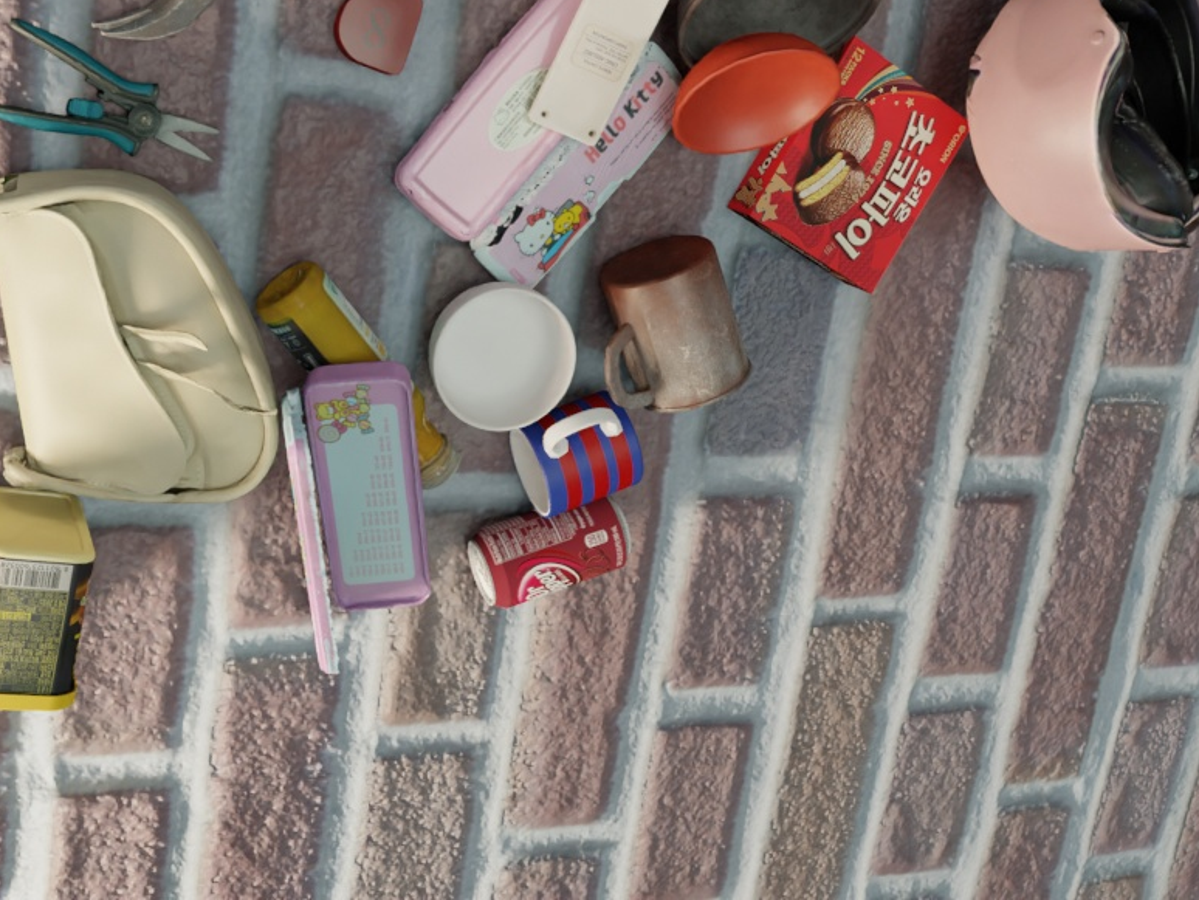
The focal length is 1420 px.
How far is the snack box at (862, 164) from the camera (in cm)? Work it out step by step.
Edge pixels: (907, 74), (795, 250)
Real size ≈ 16.1 cm
Size in pixels = sqrt((907 - 795)^2 + (250 - 74)^2) = 209 px
Distance = focal length * real size / size in pixels = 1420 * 16.1 / 209 = 109.4 cm
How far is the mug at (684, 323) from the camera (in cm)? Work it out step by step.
Edge pixels: (675, 234), (675, 411)
Real size ≈ 12.9 cm
Size in pixels = 411 - 234 = 177 px
Distance = focal length * real size / size in pixels = 1420 * 12.9 / 177 = 103.5 cm
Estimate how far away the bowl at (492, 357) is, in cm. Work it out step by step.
Edge pixels: (502, 282), (502, 432)
Real size ≈ 10.7 cm
Size in pixels = 432 - 282 = 150 px
Distance = focal length * real size / size in pixels = 1420 * 10.7 / 150 = 101.3 cm
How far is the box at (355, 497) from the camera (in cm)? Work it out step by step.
Edge pixels: (310, 372), (338, 671)
Real size ≈ 20.4 cm
Size in pixels = sqrt((338 - 310)^2 + (671 - 372)^2) = 300 px
Distance = focal length * real size / size in pixels = 1420 * 20.4 / 300 = 96.6 cm
